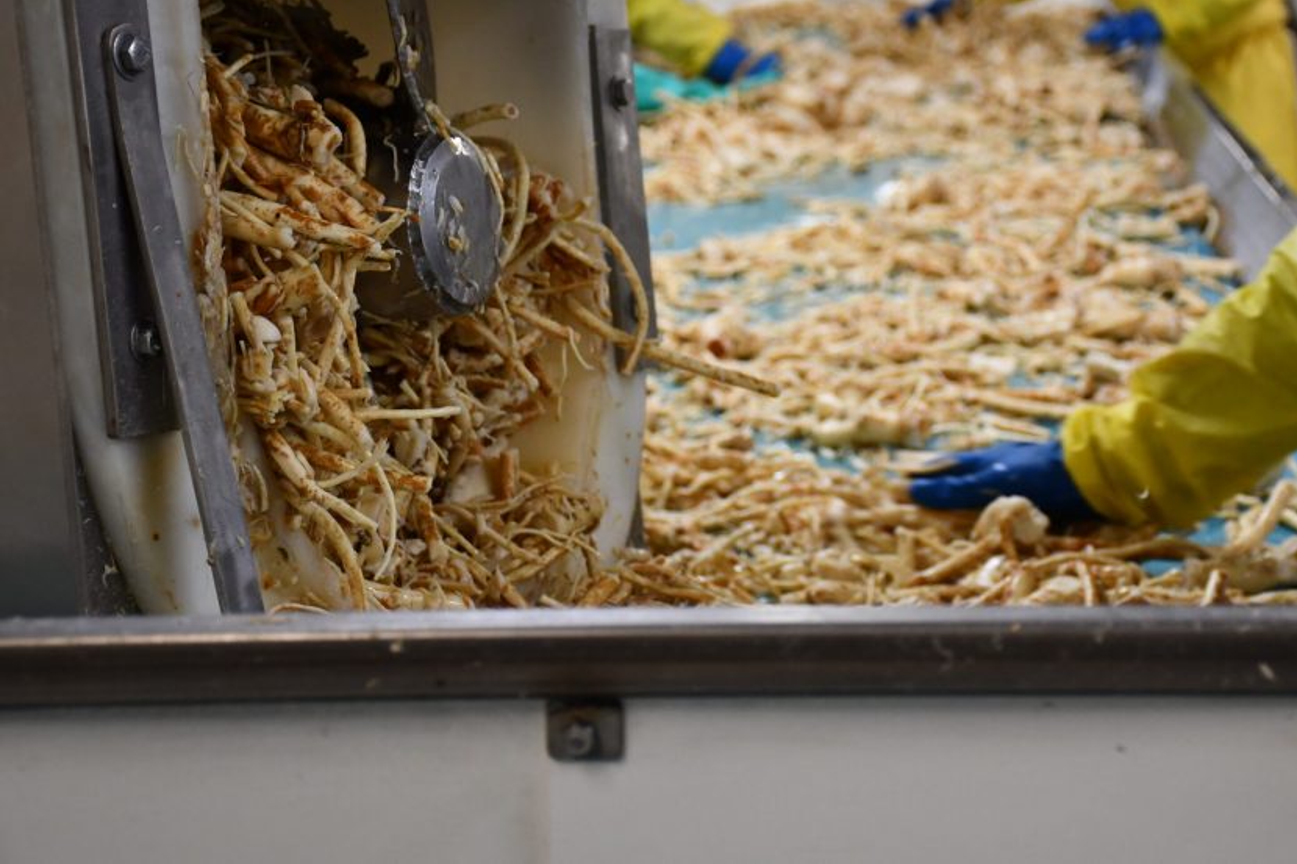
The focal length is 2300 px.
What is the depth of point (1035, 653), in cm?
97.5
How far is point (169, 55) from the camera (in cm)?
109.4
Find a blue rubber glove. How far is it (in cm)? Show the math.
Location: (1005, 480)
Opposite edges: (913, 478), (1075, 483)
Apparent span = sqrt((1075 - 913)^2 + (483 - 478)^2) = 162 px
Actual span ≈ 11.5 cm
Depth = focal length * actual span / apparent span = 2300 * 11.5 / 162 = 163.3 cm
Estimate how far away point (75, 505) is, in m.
1.070
